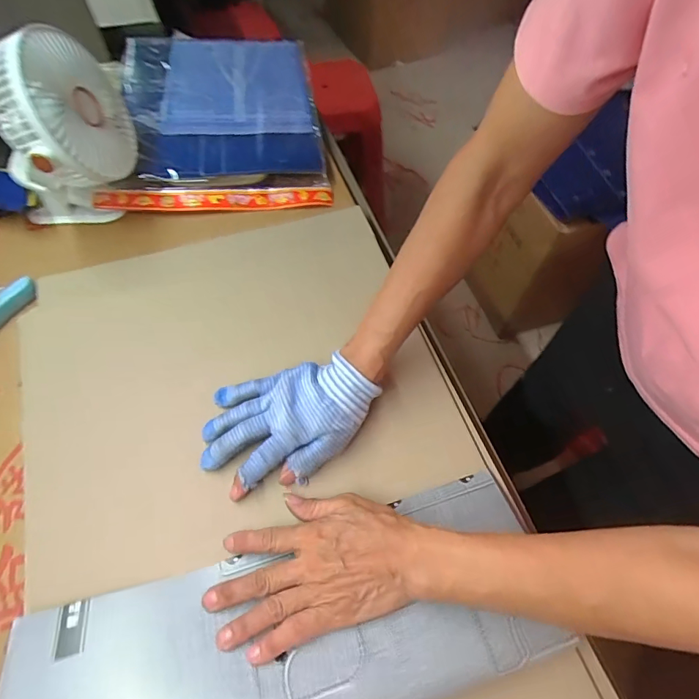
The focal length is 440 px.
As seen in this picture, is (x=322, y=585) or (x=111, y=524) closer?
(x=322, y=585)

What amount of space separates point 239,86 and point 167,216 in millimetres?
274

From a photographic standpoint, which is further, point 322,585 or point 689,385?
point 689,385

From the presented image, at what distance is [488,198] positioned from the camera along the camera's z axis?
1.154 feet

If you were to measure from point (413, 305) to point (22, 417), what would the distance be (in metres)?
0.39

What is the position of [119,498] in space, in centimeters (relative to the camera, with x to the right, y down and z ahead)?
(-22.5, 14.6, 43.1)

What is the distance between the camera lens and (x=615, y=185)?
92.6 cm

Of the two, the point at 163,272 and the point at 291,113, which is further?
the point at 291,113

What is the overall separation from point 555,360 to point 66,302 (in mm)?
720

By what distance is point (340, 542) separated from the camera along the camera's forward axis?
32.5 cm

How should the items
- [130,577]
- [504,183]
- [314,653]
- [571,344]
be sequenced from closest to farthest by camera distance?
[314,653], [504,183], [130,577], [571,344]

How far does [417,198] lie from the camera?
5.714 ft

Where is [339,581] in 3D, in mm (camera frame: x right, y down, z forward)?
(-7, 167, 316)

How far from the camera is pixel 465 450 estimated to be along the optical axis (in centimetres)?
40.5

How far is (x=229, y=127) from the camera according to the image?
625 mm

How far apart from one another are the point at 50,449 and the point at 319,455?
26.9 cm

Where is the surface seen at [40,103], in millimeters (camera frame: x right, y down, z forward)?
(-292, -232, 415)

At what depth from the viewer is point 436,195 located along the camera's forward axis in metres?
0.37

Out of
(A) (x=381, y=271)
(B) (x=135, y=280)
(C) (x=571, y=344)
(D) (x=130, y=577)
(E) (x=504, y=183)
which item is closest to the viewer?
(E) (x=504, y=183)

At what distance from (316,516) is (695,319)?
295 mm

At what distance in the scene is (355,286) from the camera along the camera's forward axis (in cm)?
62.4

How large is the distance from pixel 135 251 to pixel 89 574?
0.38 meters

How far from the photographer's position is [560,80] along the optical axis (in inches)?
10.02
